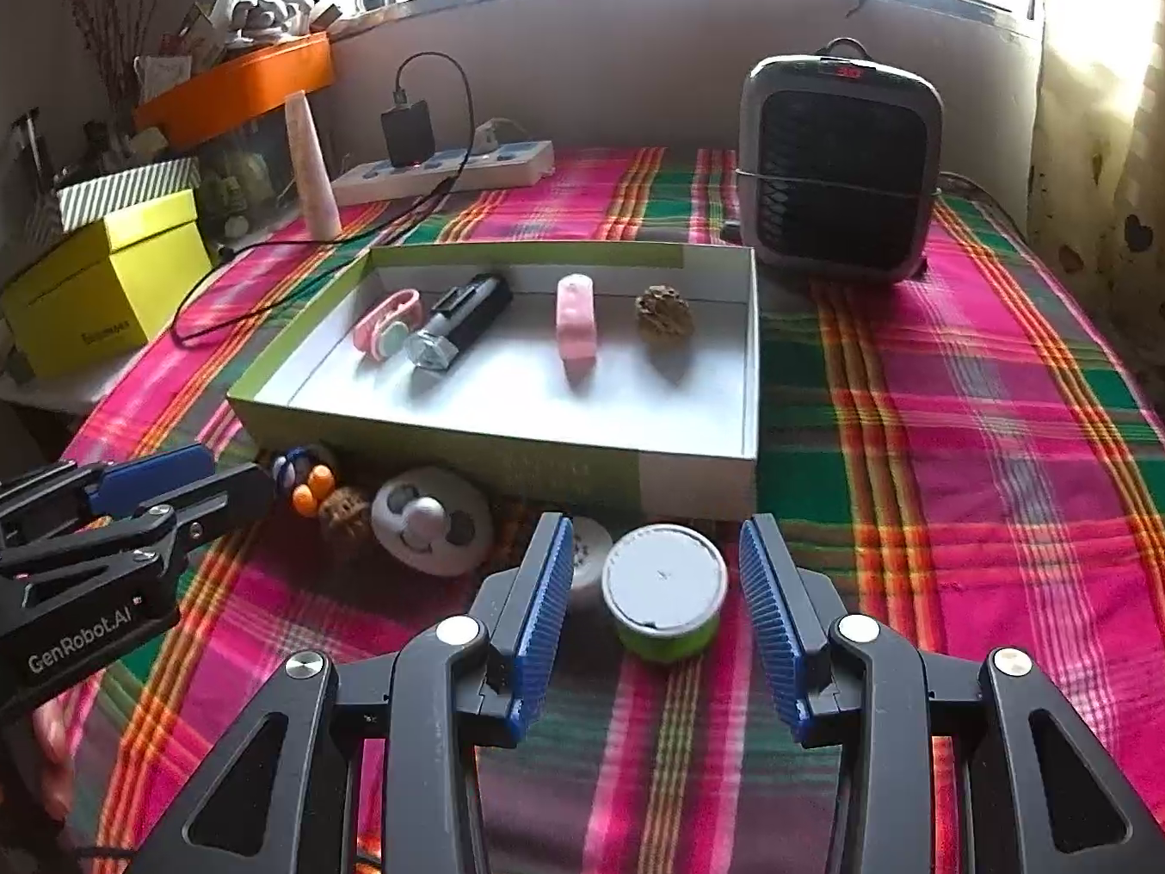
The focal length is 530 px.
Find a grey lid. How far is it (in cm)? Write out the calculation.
Pixel: (667, 593)
Endpoints: (602, 581), (726, 581)
Size in pixels = 726 - 602 = 124 px
Physical size ≈ 3.4 cm
Depth = focal length · physical size / size in pixels = 530 · 3.4 / 124 = 14.5 cm
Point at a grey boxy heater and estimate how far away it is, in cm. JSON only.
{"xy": [841, 163], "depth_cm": 25.5}
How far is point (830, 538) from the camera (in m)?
0.178
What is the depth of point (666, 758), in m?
0.125
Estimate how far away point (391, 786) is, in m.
0.044
